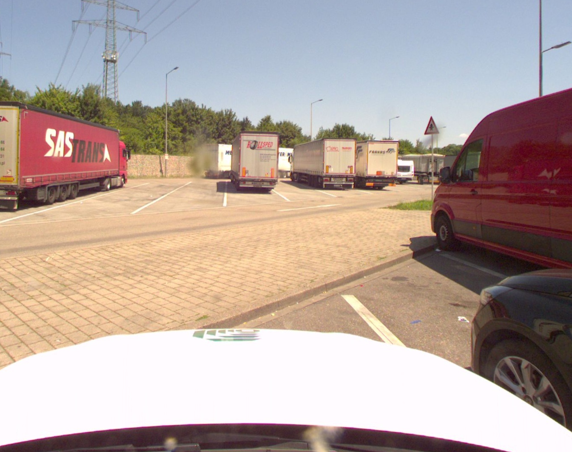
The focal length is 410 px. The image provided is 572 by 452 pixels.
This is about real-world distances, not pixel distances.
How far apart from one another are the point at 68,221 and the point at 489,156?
11.6 meters

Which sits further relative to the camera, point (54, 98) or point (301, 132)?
point (301, 132)

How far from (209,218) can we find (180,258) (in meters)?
6.75

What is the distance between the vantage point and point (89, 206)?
55.1ft

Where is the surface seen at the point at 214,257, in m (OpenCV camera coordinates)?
(-1.21, 0.51, 6.81)

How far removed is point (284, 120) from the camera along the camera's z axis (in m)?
72.6

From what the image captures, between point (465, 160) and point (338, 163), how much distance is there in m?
25.0

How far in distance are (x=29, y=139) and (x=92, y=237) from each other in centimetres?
799

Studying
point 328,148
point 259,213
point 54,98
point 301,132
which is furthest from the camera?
point 301,132

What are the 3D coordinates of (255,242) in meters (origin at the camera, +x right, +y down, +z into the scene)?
(-0.68, 0.31, 8.35)

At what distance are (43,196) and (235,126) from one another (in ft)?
150

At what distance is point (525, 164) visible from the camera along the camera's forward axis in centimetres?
622

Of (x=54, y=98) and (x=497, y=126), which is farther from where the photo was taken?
(x=54, y=98)

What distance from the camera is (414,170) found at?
46.7 metres

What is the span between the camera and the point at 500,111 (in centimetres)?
690

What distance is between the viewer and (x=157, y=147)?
4931 cm

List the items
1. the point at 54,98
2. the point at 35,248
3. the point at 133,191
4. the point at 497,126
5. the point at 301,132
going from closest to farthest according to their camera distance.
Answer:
the point at 497,126
the point at 35,248
the point at 133,191
the point at 54,98
the point at 301,132

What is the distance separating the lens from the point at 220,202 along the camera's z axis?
67.0 feet

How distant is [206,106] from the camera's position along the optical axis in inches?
2321

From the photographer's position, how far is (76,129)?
18591mm

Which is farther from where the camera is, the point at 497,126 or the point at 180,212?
the point at 180,212

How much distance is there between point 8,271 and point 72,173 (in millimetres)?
15116

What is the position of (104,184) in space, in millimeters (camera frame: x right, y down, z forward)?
(-11391, -2445, 24196)
